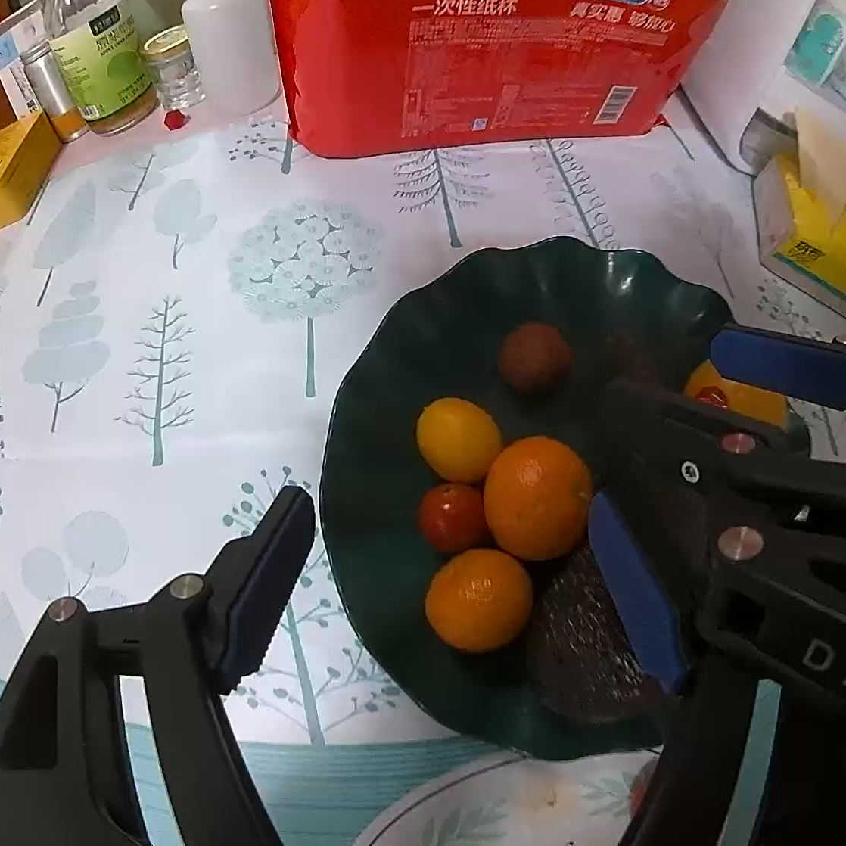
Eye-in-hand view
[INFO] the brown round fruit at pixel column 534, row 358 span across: 3.2cm.
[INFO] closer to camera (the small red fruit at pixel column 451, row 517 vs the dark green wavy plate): The small red fruit.
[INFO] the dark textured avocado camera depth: 12.7cm.
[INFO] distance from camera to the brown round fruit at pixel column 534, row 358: 19.5cm.
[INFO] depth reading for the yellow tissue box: 23.0cm.
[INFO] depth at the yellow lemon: 17.9cm.
